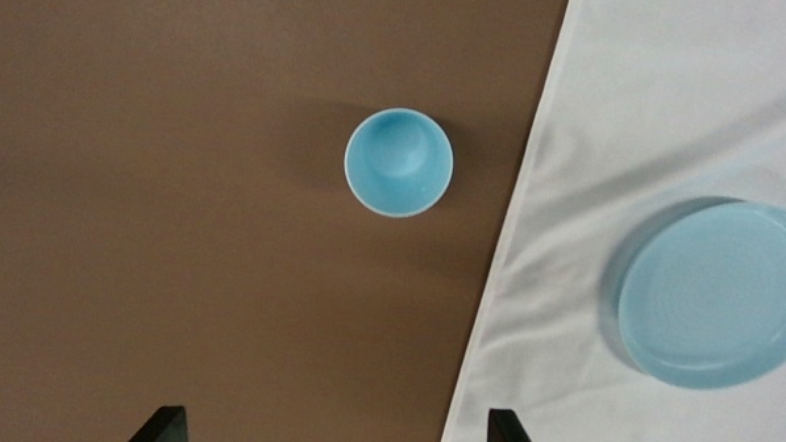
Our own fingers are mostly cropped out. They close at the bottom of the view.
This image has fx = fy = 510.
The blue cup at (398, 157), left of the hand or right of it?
For the blue cup at (398, 157), it's right.
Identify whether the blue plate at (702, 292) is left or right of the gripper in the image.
Pretty sure it's right.
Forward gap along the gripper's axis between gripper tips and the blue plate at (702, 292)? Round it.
Around 31 cm forward.
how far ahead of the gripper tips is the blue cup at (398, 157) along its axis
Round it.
Approx. 27 cm.
